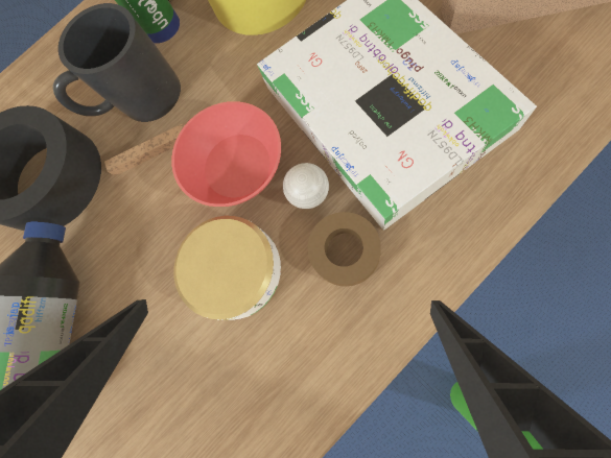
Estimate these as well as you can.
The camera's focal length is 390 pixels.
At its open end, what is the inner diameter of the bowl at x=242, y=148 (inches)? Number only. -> 3.7
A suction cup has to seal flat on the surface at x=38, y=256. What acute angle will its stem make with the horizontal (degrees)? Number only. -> 39
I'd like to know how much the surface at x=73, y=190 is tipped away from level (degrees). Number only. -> 90
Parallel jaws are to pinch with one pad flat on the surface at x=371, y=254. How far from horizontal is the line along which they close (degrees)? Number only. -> 90
